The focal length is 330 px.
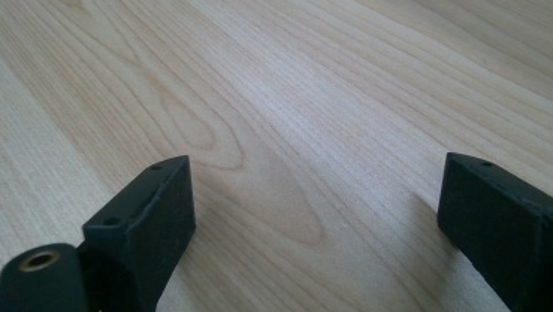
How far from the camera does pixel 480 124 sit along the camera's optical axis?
4.59 inches

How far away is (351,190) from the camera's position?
0.106 metres

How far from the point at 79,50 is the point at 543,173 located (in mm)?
186

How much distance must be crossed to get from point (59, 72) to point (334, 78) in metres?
0.113

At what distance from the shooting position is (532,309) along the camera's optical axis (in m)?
0.060

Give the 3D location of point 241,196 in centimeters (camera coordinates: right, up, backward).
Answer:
(-1.1, -1.3, -10.7)

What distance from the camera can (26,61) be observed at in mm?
139

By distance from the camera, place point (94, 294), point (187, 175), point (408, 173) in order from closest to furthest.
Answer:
point (94, 294)
point (187, 175)
point (408, 173)

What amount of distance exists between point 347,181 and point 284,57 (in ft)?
0.198

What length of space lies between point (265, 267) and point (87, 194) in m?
0.064

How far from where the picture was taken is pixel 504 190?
65 mm

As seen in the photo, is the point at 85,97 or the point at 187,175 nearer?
the point at 187,175

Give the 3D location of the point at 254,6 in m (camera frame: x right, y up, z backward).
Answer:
(-0.010, 0.070, -0.152)

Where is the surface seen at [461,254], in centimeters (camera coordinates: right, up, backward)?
(5.5, -3.0, -9.5)

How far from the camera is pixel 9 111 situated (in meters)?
0.127

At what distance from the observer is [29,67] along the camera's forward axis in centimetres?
13.7

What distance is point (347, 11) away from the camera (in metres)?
0.148

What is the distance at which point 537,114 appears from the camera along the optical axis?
4.64 inches

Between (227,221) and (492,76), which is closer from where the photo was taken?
(227,221)

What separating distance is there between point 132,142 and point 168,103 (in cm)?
2.0

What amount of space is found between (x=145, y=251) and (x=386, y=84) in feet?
0.344

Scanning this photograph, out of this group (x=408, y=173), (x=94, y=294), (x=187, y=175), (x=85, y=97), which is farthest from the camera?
(x=85, y=97)

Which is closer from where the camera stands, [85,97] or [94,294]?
[94,294]
